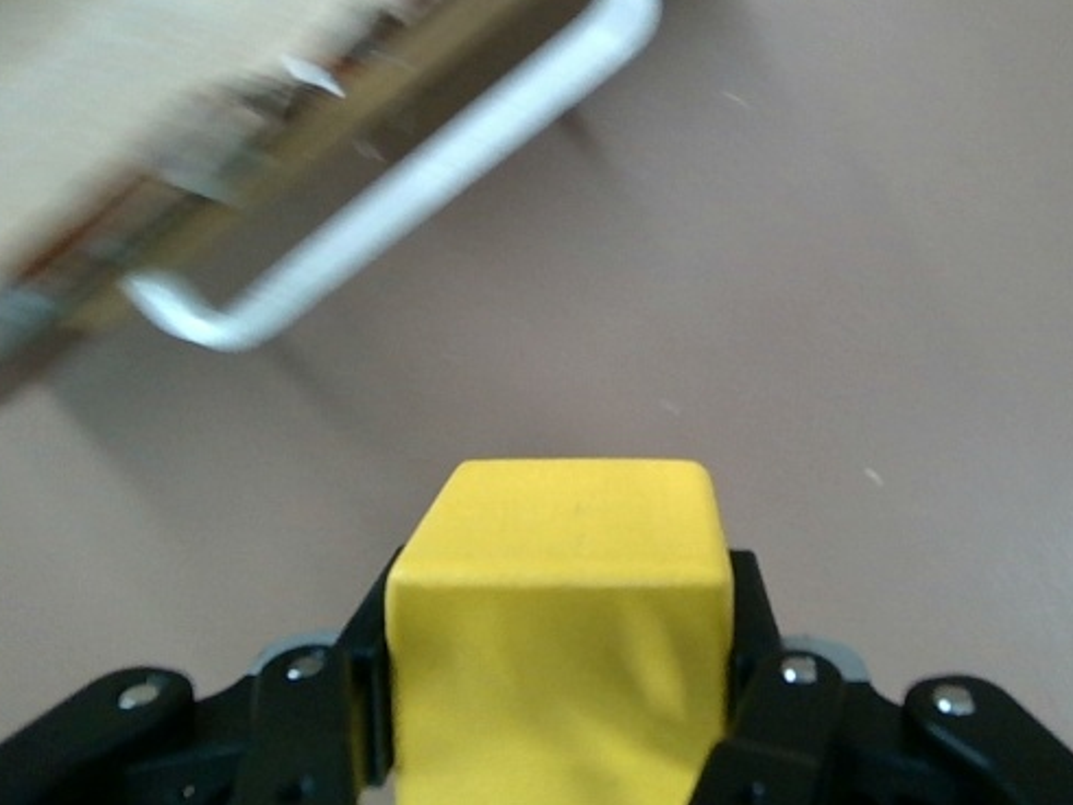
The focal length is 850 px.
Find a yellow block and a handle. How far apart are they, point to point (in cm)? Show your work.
Yellow block: at (560, 602), depth ≈ 12.0 cm
Handle: at (615, 27), depth ≈ 22.8 cm
Gap across the image ≈ 11.5 cm
Depth gap = 22.8 - 12.0 = 10.8 cm
Distance = √(gap across the image² + depth gap²) = √(11.5² + 10.8²) = 15.8 cm
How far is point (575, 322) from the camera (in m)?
0.39
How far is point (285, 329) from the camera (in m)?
0.38
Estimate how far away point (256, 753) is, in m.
0.09
